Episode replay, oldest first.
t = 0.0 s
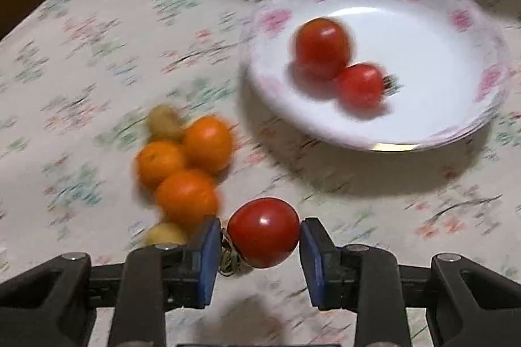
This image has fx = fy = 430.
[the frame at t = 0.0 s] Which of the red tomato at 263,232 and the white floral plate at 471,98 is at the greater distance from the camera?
The white floral plate sits farther back.
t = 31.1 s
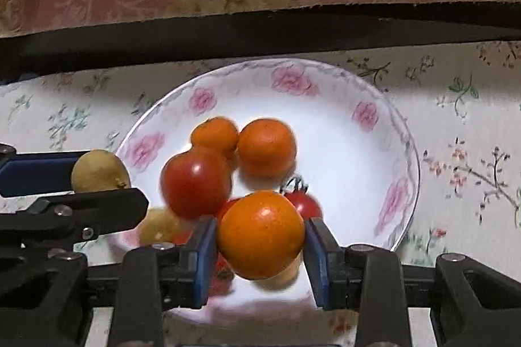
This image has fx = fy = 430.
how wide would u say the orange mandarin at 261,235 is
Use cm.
I'd estimate 2.8 centimetres.
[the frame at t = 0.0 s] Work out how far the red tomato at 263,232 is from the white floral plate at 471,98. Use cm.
My estimate is 19.0 centimetres.
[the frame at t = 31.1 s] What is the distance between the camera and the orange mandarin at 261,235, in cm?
Its depth is about 13.1 centimetres.
